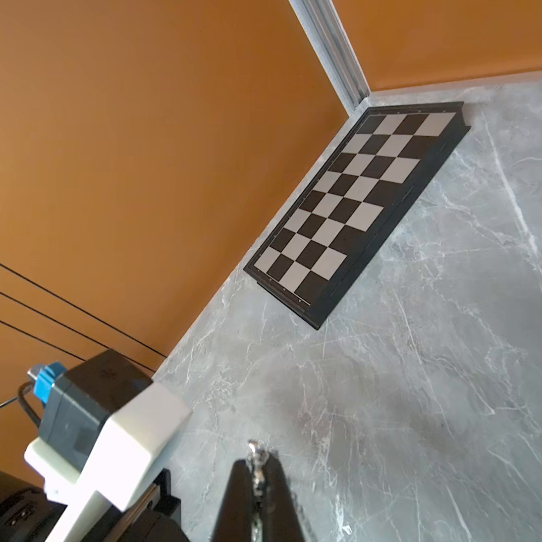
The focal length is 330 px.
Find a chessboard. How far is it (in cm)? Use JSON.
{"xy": [315, 252], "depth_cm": 43.8}
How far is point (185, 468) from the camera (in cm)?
44.2
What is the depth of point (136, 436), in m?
0.114
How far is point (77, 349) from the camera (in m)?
0.575
